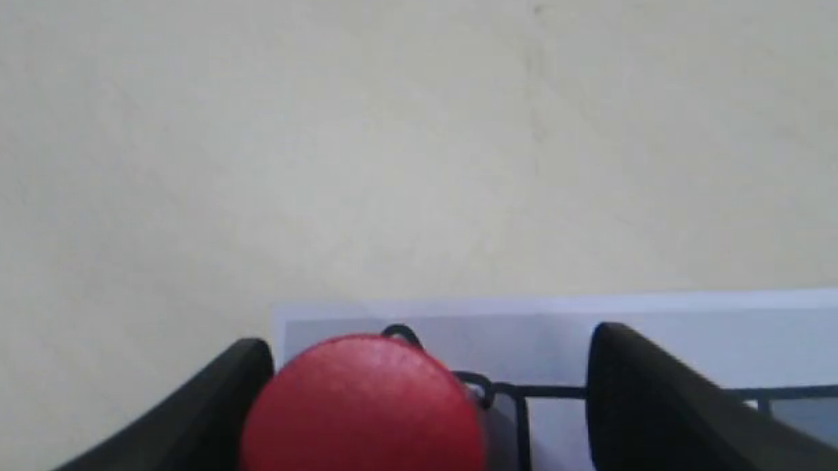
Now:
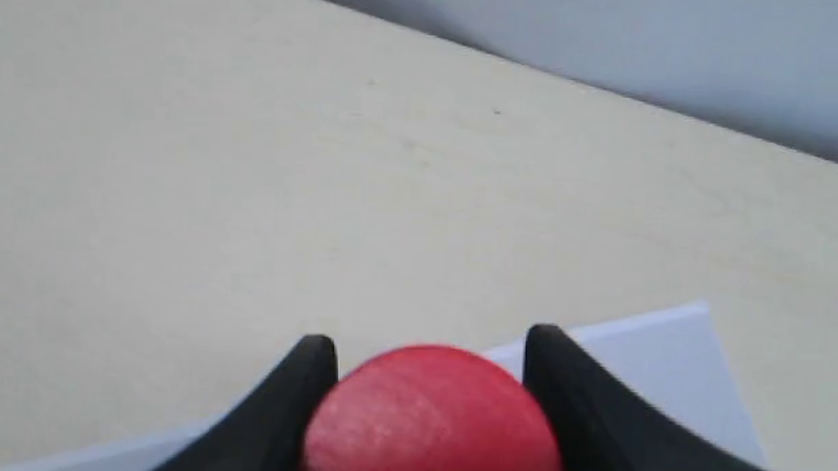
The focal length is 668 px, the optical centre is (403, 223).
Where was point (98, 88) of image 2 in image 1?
out of view
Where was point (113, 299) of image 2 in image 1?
[837, 99]
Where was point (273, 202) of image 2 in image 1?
out of view
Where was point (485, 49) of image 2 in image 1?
out of view
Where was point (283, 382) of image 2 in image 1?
on the gripper
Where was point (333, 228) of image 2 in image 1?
out of view
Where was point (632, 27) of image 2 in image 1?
out of view
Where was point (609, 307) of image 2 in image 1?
out of view
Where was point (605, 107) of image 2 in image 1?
out of view
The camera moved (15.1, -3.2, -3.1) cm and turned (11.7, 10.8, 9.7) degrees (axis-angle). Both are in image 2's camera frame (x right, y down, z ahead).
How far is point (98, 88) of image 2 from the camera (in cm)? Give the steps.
In image 1: out of view, so can't triangulate
Estimated depth: about 24.2 cm
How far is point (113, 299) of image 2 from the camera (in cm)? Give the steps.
In image 1: (837, 99)
Lens distortion: small
Without the rotation = (837, 99) rotated by (-11.7, -10.8, -9.7) degrees = (656, 188)
Disparity in x = 656 - 113 = 543 px
Pixels from centre = 656 - 403 = 253 px
Depth = (focal length * move right - pixels from centre * move ahead) / disparity = (668 * 15.1 - 253 * (-3.1)) / 543 = (10086.8 - (-784.3)) / 543 = 10871.1 / 543 = 20.0 cm
